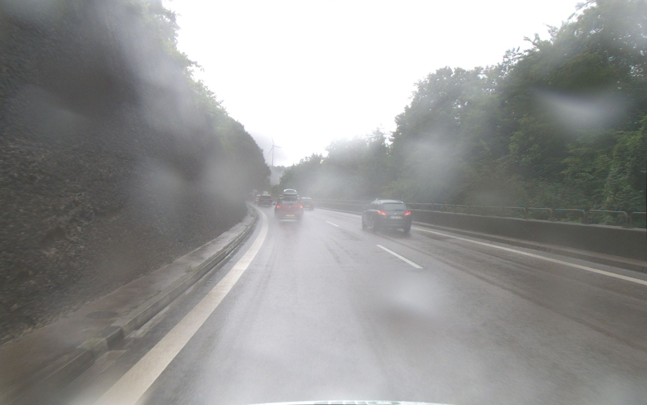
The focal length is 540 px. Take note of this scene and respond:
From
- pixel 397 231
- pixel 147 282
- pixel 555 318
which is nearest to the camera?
pixel 555 318

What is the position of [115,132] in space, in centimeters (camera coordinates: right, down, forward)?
(-378, -113, 964)

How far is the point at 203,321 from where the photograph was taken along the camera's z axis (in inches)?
268

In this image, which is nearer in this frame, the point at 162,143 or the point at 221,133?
the point at 162,143

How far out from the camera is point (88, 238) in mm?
7442

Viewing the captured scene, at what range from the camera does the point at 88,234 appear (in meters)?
7.55

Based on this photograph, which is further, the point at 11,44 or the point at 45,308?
the point at 11,44

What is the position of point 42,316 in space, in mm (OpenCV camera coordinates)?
(-3011, 1172, 5730)

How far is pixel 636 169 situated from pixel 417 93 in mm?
41069

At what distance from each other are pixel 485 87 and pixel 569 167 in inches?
695

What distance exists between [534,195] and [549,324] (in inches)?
1319

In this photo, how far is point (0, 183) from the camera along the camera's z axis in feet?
18.4

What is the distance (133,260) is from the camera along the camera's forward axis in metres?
8.97

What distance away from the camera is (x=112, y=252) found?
8.21 m

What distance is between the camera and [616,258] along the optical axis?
43.7ft

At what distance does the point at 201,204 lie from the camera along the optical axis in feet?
55.0

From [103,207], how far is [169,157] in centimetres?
573

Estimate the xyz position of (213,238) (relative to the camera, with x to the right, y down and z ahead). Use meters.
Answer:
(-3.66, 1.18, 17.18)

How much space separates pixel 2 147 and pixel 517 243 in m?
16.5

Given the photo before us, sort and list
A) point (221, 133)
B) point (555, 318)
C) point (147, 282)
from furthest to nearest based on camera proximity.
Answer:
point (221, 133), point (147, 282), point (555, 318)

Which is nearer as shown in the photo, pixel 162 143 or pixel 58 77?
pixel 58 77

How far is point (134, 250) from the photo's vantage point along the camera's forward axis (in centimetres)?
918

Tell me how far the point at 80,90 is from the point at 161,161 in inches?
173
